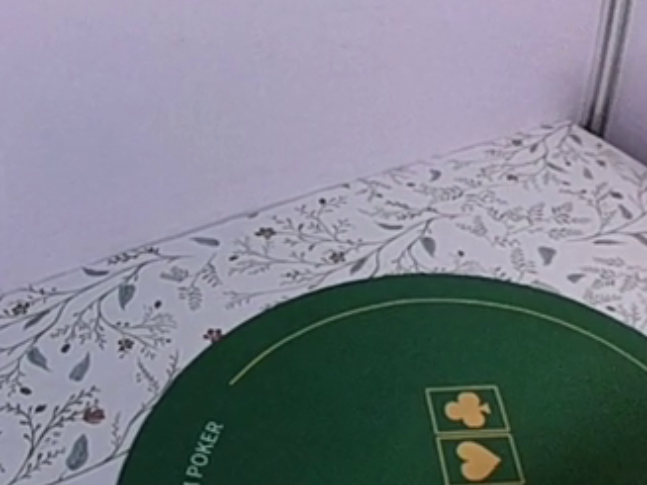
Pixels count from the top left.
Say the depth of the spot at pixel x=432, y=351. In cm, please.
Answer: 51.8
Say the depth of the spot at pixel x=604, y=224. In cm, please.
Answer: 68.2
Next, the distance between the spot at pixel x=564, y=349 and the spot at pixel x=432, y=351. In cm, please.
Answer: 11.3
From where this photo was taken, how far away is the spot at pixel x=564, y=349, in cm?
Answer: 52.5
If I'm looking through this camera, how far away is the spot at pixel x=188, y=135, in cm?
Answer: 58.1
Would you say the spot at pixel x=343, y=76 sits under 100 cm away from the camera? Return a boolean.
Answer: True
